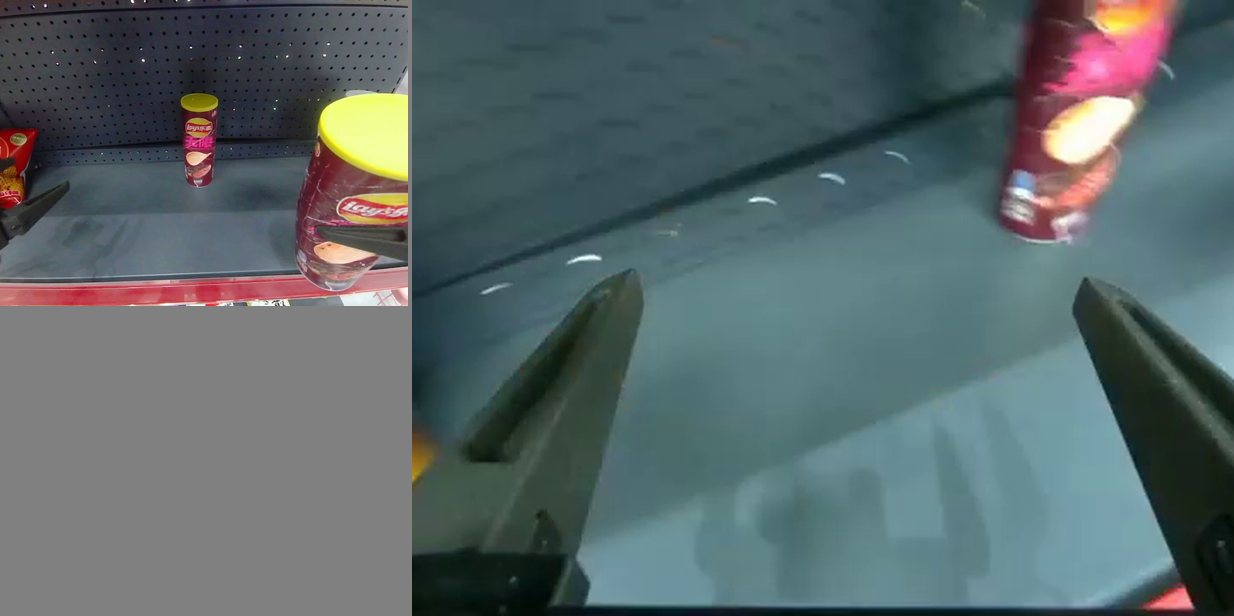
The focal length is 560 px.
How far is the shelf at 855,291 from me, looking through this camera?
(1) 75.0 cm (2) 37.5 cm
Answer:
2
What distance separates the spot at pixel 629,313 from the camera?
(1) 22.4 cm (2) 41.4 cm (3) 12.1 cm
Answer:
3
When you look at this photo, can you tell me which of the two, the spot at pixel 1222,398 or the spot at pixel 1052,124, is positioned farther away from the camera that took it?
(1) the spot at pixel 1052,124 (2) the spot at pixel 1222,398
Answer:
1
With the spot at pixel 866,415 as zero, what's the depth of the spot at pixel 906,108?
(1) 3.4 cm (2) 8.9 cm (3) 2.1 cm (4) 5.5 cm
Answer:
2
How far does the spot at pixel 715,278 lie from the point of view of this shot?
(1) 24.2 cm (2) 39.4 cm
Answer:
2
